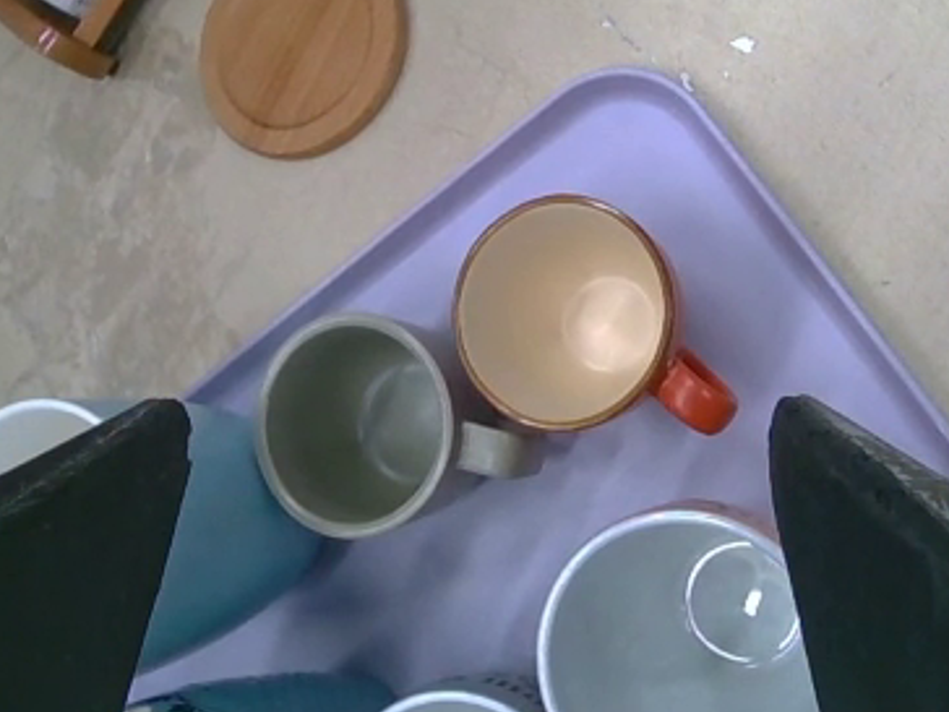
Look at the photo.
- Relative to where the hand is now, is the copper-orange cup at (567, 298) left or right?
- Right.
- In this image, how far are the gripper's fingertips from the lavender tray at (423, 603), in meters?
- 0.215m.
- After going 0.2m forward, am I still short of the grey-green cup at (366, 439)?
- Nope.
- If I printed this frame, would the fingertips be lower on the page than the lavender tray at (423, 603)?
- Nope.
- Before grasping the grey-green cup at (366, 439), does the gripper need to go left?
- Yep.
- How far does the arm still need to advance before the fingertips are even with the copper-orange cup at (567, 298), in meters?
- 0.126m.
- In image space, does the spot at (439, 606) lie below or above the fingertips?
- Below.
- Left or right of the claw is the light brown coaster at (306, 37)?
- Left.
